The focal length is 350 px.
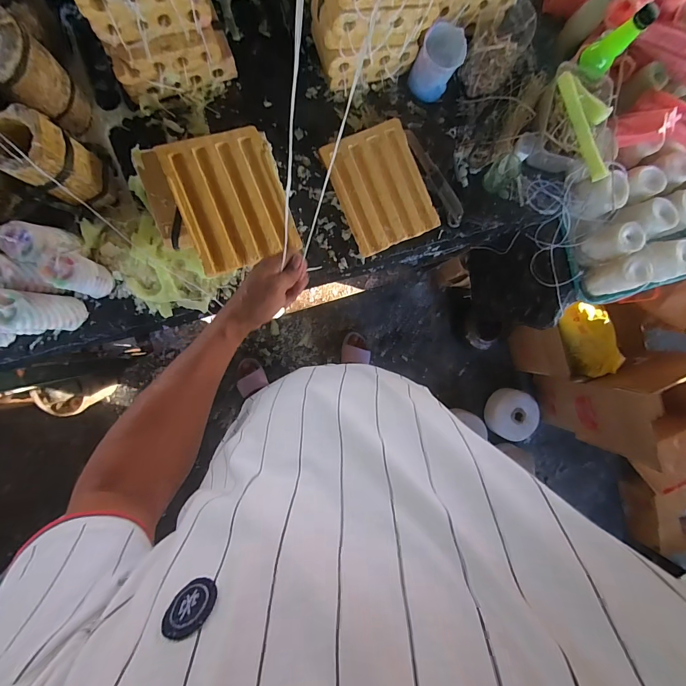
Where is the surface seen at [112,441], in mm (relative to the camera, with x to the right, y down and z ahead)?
(-235, 101, 355)

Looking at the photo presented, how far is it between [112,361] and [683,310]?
6.573 feet

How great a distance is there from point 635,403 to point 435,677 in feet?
4.229

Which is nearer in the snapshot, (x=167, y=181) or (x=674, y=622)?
(x=674, y=622)

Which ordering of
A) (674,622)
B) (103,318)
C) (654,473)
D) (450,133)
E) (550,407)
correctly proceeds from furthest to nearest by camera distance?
(550,407) > (654,473) > (450,133) > (103,318) > (674,622)

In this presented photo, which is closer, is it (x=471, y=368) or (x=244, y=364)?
(x=244, y=364)

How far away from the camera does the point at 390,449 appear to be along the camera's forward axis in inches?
9.74

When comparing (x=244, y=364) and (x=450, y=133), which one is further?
(x=244, y=364)

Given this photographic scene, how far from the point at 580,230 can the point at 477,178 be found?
31.3 centimetres

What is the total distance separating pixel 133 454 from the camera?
35.8 cm

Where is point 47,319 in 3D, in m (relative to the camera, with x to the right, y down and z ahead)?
(-0.452, -0.037, 0.532)

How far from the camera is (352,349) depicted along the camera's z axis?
144.7 cm

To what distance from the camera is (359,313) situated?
1.526m

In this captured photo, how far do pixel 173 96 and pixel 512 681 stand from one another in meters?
0.831

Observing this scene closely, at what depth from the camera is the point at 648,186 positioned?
70.6cm

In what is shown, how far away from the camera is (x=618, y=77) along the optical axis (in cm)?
71.2

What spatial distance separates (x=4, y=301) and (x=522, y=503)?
2.134 ft

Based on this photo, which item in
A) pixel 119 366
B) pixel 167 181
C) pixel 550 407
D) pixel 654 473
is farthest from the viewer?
pixel 550 407

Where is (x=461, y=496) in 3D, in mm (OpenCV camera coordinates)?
(72, 93, 210)

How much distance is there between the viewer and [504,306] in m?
1.029

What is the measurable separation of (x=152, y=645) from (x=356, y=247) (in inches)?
24.37

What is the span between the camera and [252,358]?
4.691ft

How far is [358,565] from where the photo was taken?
179 mm
